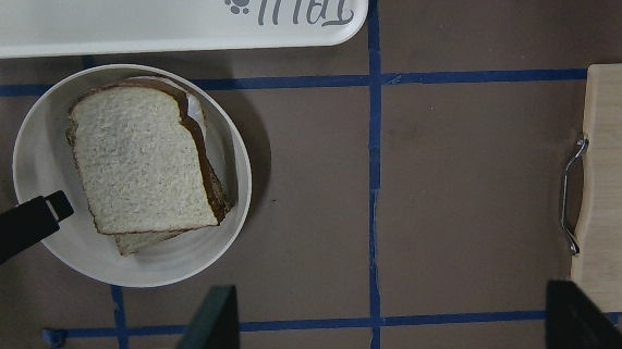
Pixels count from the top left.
With 10 cm more along my pointing direction, would I still be short of the bread near <154, 188>?

yep

Say whether the arm needs to shift left or right to align with the bread near <154, 188>. Tell me briefly.

I'm going with left.

How much left-right adjustment before the fingers are lined up with the plate near <45, 171>? In centimetres, please. Tell me briefly.

About 28.1 cm left, I think.

